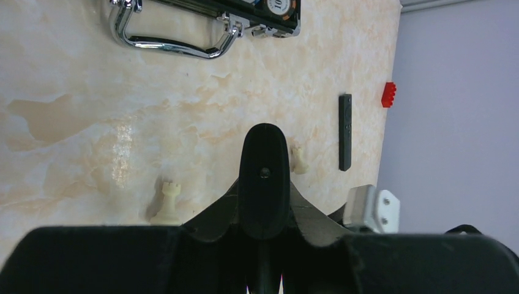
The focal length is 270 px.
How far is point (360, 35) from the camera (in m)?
0.548
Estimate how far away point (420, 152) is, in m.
0.768
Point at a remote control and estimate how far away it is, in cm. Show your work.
Position in the image: (344, 98)
Edges: (345, 94), (345, 170)
Size in pixels = 170 - 94 = 76 px
True size ≈ 15.1 cm
Distance from the camera = focal length · true size / size in pixels = 270 · 15.1 / 76 = 53.6 cm
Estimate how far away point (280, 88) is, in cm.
35.0
